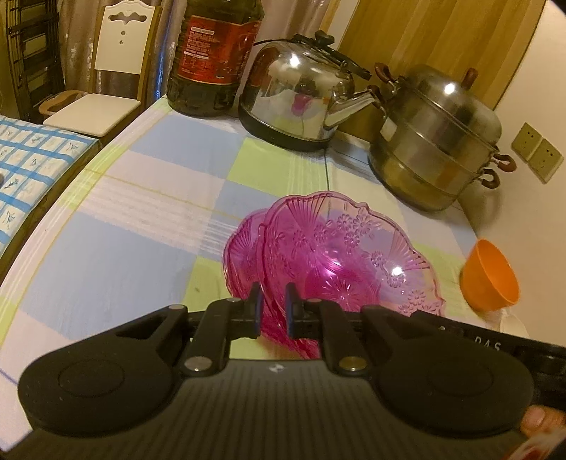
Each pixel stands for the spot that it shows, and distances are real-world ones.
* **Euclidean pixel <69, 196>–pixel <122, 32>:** 48.0in
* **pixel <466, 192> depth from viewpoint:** 25.3in
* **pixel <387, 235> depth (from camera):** 9.7in
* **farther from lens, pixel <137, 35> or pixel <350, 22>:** pixel <137, 35>
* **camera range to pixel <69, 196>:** 10.9in
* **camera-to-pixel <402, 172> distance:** 19.4in
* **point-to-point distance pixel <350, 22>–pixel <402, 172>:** 14.9in
